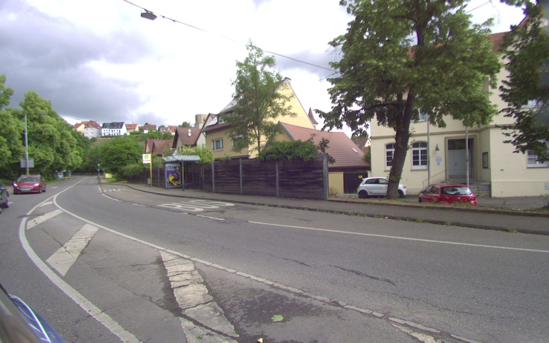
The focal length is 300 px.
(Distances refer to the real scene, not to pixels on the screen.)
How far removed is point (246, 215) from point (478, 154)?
19.7 meters

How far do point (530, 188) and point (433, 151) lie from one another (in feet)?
20.7

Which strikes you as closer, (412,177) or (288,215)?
(288,215)

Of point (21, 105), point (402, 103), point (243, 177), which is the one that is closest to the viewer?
point (402, 103)

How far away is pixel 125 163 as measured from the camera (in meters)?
48.0

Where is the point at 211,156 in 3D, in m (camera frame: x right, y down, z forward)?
(-5.34, -1.26, 25.35)

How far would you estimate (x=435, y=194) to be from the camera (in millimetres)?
14024

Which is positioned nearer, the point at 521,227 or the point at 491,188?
the point at 521,227

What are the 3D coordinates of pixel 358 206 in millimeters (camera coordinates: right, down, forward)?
(3119, 1278, 11063)

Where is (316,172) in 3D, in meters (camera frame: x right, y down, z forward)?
(1.90, 0.06, 13.67)

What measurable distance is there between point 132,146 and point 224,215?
45.0 m

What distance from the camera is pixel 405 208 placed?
33.8 ft

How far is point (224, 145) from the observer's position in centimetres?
3600

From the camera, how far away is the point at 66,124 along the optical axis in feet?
172

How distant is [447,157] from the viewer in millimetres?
22664

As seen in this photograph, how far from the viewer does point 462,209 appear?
9.55 metres

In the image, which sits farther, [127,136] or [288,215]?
[127,136]

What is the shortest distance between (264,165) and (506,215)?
10.6 meters

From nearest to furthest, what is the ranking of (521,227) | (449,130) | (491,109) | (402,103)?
1. (521,227)
2. (491,109)
3. (402,103)
4. (449,130)

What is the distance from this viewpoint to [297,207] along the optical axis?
1179 centimetres

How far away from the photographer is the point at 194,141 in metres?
57.4

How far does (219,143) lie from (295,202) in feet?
86.4

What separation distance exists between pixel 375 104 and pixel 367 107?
1.67 feet
